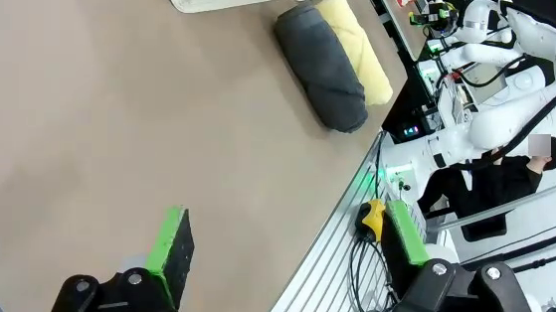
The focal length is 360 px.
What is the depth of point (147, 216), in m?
0.276
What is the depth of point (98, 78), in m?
0.284
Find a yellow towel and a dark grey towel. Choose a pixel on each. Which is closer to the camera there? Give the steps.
Yellow towel: pixel (334, 9), depth ≈ 65.0 cm
Dark grey towel: pixel (312, 49), depth ≈ 51.4 cm
Comparison: 51.4 < 65.0
Closer: dark grey towel
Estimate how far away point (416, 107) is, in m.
2.090
